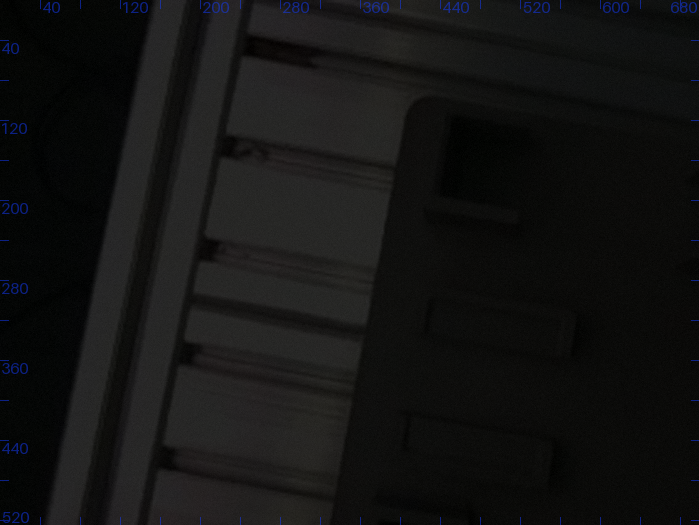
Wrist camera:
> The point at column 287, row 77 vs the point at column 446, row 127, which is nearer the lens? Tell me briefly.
The point at column 446, row 127, it seems.
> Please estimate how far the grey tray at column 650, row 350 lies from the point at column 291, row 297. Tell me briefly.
It comes to 5.4 inches.
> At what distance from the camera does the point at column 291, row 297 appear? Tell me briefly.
About 14.8 inches.
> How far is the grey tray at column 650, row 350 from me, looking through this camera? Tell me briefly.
Its depth is about 13.8 inches.
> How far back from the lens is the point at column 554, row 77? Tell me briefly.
14.5 inches.
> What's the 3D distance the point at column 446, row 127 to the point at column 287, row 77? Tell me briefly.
I'd say 3.2 inches.
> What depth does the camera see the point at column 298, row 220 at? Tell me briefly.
The depth is 14.9 inches.
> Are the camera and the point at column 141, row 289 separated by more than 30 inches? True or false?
false
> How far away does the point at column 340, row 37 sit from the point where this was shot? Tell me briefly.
Roughly 15.0 inches.
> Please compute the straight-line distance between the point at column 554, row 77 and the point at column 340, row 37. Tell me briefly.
Around 3.3 inches, point to point.
